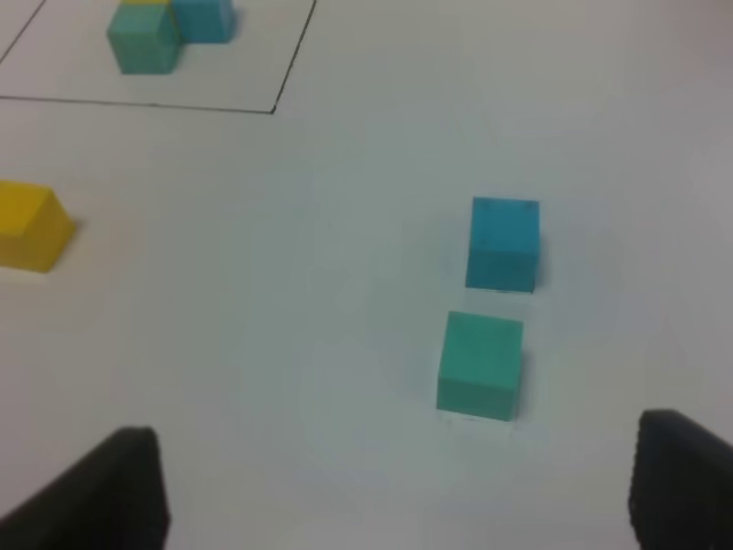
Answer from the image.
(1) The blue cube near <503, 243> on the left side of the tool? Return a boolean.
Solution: false
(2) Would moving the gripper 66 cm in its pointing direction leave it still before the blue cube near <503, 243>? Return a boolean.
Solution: false
